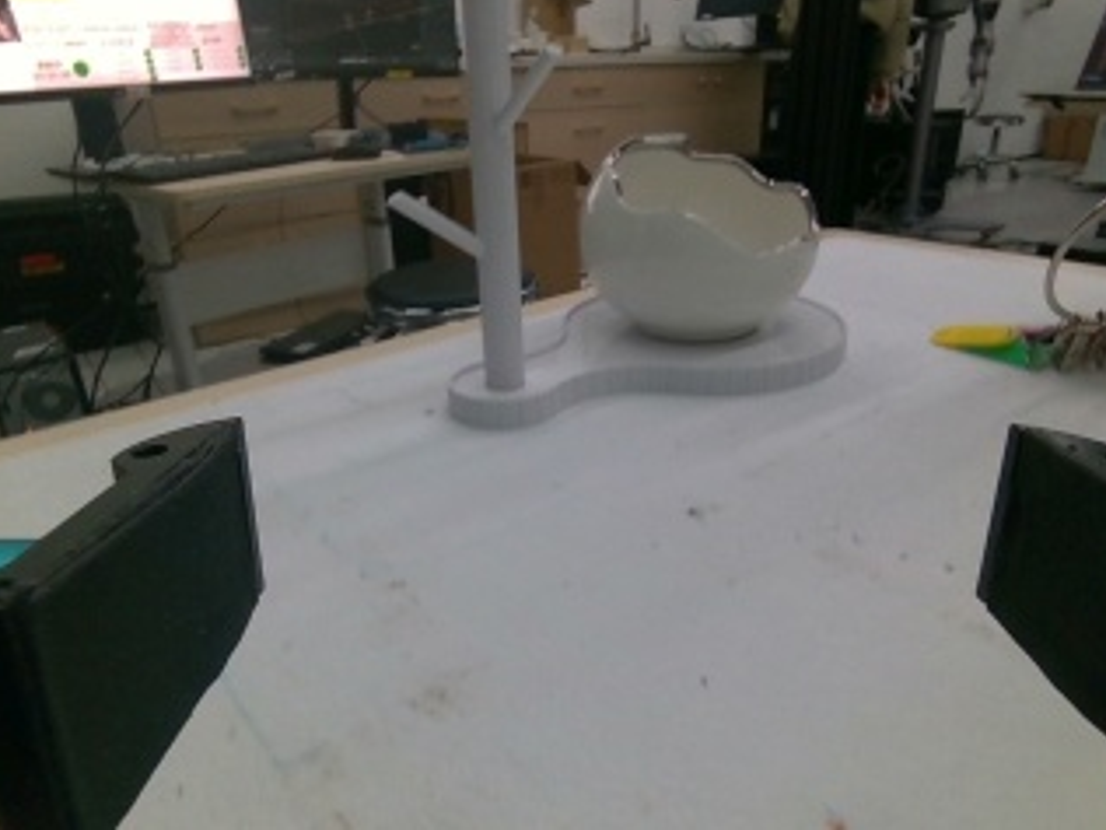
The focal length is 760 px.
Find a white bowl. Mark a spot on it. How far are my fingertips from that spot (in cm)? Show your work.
Where the fingertips would meet: pixel (607, 460), depth: about 11.4 cm
White bowl: pixel (698, 229), depth: about 38.5 cm
Forward = object depth - fingertip depth = 38.5 - 11.4 = 27.1 cm
Right of the fingertips: about 6.9 cm
Down from the fingertips: about -9.9 cm
Straight-line distance = sqrt(forward^2 + right^2 + down^2) = sqrt(27.1^2 + 6.9^2 + (-9.9)^2) = 29.7 cm
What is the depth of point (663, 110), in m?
3.116
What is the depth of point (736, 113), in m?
3.319
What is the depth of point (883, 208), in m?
3.557
